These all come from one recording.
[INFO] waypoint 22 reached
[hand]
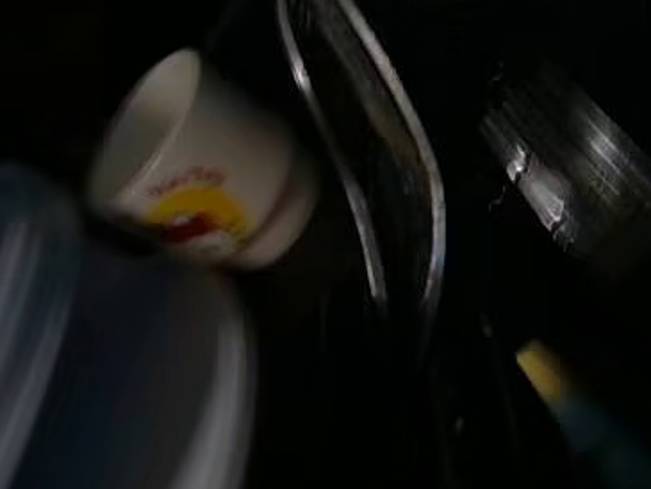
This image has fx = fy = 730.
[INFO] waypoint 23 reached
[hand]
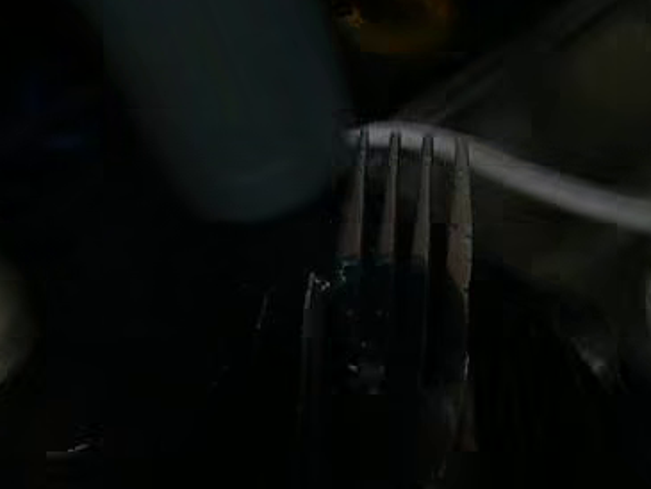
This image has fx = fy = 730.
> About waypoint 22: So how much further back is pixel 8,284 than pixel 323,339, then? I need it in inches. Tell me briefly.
Around 6in deeper.
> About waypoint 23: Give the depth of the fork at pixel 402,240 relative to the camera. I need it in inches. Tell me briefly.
Approximately 4in.
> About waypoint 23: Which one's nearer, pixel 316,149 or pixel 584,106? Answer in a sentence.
Pixel 316,149 is nearer the lens.
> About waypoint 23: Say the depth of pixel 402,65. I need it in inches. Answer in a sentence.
It's 18in away.
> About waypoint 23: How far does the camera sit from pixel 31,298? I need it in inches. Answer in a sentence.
I'd say 15in.
